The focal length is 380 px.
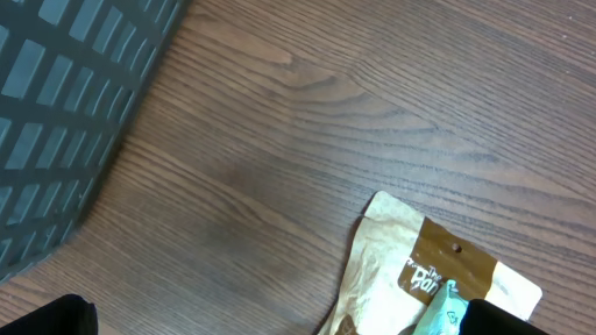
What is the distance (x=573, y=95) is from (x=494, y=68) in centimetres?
6.6

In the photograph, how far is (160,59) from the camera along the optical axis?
315 millimetres

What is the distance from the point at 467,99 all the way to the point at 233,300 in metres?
0.258

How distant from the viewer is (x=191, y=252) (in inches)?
12.60

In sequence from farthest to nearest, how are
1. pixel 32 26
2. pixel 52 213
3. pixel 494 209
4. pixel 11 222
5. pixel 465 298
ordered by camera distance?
pixel 494 209, pixel 465 298, pixel 52 213, pixel 11 222, pixel 32 26

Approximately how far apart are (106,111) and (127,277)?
0.502 feet

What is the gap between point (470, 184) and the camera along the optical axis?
1.045 ft

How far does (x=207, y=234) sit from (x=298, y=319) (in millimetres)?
106

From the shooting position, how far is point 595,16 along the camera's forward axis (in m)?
0.322

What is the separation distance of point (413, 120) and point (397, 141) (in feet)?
0.071

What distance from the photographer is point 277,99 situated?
32.2 centimetres

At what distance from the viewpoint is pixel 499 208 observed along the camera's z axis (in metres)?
0.318

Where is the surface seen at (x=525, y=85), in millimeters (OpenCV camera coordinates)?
(183, -66, 320)

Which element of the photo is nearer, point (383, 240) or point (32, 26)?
point (32, 26)

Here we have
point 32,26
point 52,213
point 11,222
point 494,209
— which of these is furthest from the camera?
point 494,209

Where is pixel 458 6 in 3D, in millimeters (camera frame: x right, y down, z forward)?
(130, -131, 323)

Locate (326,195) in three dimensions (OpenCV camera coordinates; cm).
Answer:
(2.3, 2.4, 32.0)

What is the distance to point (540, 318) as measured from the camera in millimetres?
315

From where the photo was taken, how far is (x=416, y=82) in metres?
0.321

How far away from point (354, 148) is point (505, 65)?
139 mm

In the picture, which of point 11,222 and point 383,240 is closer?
point 11,222

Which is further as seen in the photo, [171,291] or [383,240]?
[171,291]

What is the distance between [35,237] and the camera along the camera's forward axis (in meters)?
0.236
